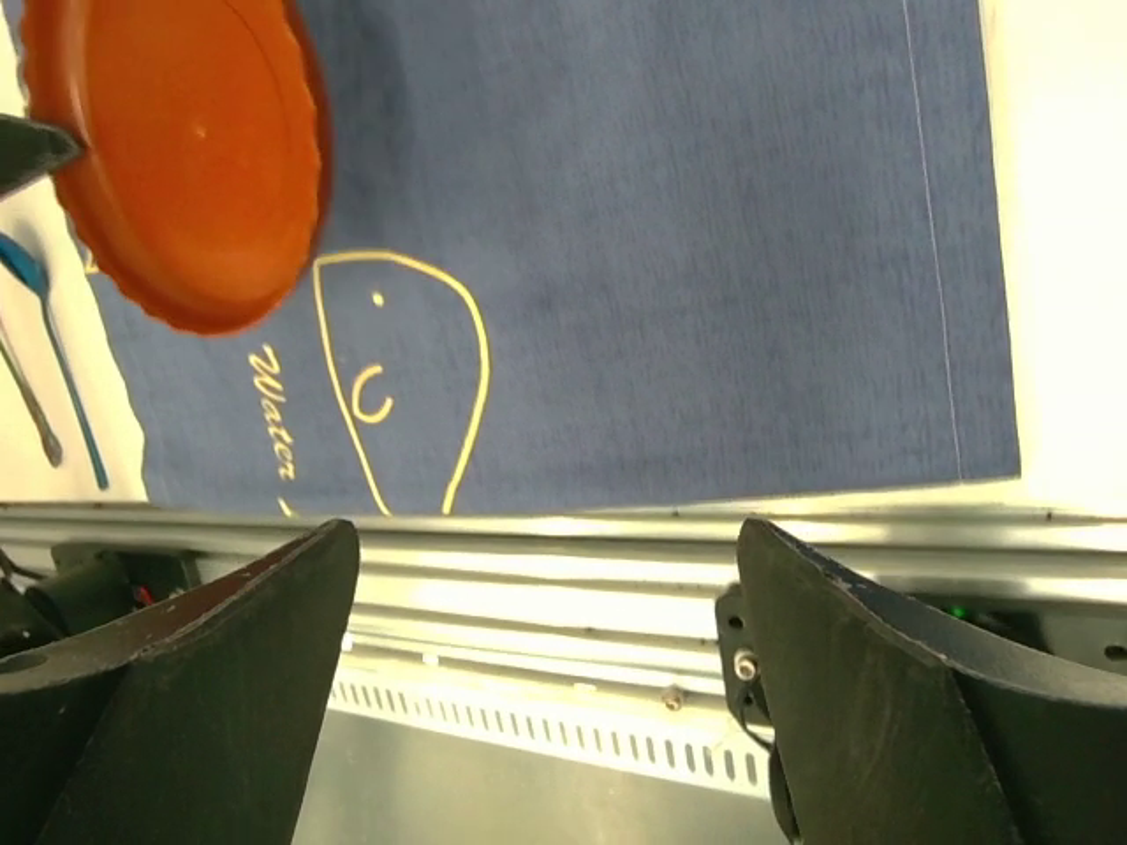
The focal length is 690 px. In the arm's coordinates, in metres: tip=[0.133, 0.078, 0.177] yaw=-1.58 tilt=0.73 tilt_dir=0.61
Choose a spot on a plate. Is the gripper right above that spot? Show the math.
Plate: pixel (194, 198)
Spot straight below the gripper: (735, 374)
Gap right in the image ≈ -0.224 m
Gap up in the image ≈ 0.071 m
Image right, in the arm's axes = (cos(yaw), sin(yaw)) = (cos(-1.58), sin(-1.58)) = (-0.009, -1.000)
Image up, in the arm's axes = (-sin(yaw), cos(yaw)) = (1.000, -0.009)
Move = gap right * image right + gap up * image up = -0.224 * (-0.009, -1.000) + 0.071 * (1.000, -0.009) = (0.073, 0.223) m
Goal = tip + move = (0.133, 0.078) + (0.073, 0.223) = (0.206, 0.301) m
Length of the move = sqrt(0.073^2 + 0.223^2) = 0.235 m
Lined up (within 0.02 m)? 0.235 >= 0.02, so no
